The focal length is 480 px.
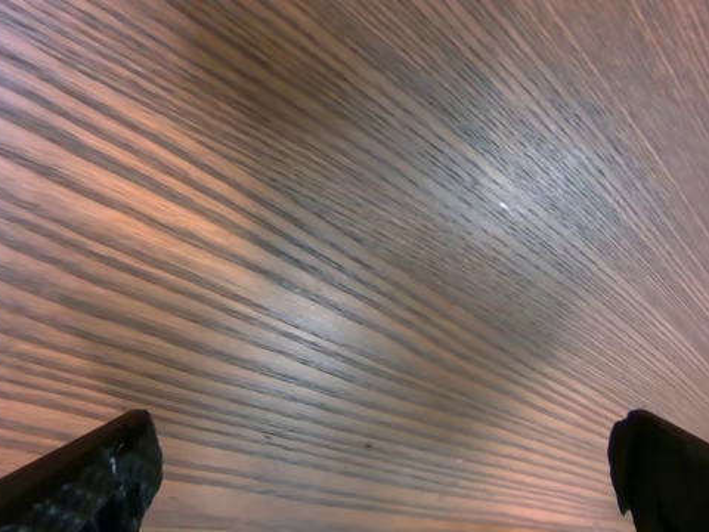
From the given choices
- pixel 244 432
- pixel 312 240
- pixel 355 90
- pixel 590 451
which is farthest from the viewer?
pixel 590 451

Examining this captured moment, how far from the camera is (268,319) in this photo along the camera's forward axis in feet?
0.46

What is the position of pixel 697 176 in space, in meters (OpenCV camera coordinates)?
(0.112, -0.029, 0.147)

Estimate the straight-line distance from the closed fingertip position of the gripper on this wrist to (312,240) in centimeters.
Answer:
5.4

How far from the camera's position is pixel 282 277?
13.1 centimetres

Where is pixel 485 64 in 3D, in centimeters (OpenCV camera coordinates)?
(3.0, -4.6, 10.8)

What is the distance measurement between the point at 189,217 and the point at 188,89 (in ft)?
0.10

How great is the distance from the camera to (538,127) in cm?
12.2

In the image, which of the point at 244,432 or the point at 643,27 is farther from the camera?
the point at 244,432

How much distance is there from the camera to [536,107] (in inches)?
4.63

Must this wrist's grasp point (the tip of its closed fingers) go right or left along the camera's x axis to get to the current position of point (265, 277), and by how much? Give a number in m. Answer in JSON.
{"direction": "left", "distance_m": 0.030}

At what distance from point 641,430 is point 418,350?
8.7 cm

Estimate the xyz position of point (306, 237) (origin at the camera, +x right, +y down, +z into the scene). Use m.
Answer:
(-0.012, -0.007, 0.125)

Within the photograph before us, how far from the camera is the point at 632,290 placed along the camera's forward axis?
177mm

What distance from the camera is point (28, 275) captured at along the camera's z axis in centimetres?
11.4

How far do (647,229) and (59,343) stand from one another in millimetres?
182

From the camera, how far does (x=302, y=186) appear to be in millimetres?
116

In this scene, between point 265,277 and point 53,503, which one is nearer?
point 53,503

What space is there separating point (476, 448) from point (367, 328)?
11.2 centimetres

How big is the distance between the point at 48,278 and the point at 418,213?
0.09 meters

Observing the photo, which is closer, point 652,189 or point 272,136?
point 272,136

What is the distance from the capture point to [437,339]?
0.17 m

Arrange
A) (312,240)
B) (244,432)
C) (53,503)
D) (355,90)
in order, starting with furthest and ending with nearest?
(244,432) → (312,240) → (355,90) → (53,503)

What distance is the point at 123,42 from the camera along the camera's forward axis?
9.0cm

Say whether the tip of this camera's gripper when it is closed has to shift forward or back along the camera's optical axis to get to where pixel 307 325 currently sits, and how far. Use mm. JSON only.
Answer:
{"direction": "forward", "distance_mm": 51}

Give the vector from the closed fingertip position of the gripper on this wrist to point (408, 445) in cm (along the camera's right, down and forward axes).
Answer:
(1.7, 4.4, 11.0)

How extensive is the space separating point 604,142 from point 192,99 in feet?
0.35
